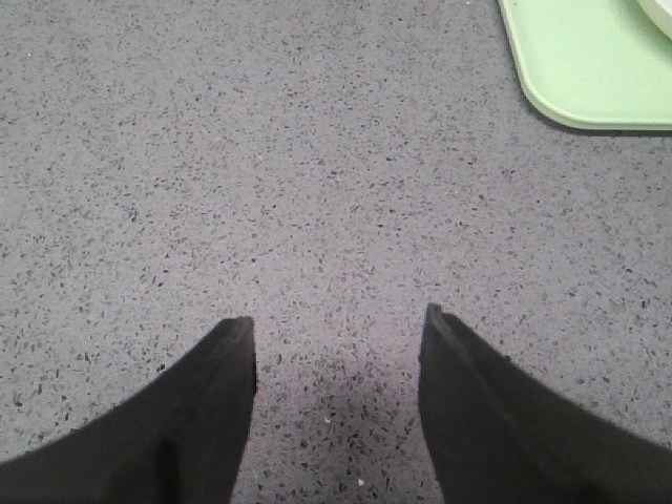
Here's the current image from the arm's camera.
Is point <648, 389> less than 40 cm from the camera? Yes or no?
Yes
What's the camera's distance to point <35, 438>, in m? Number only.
0.202
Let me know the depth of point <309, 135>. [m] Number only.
0.285
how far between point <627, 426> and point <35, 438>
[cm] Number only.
23.6
